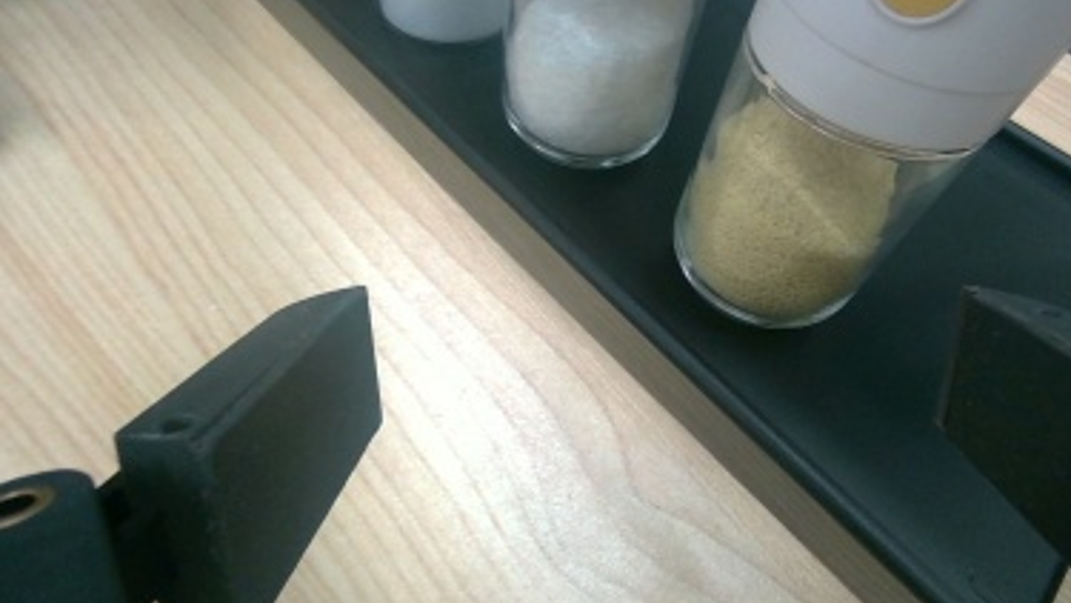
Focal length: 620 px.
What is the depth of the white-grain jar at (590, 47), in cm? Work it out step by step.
Physical size ≈ 5.8 cm
Endpoints: (504, 47), (689, 47)
Size in pixels = 689 − 504 = 185 px
Distance from the camera = focal length × physical size / size in pixels = 620 × 5.8 / 185 = 19.4 cm
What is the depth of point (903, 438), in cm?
17.6
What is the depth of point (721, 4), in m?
0.288
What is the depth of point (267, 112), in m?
0.221
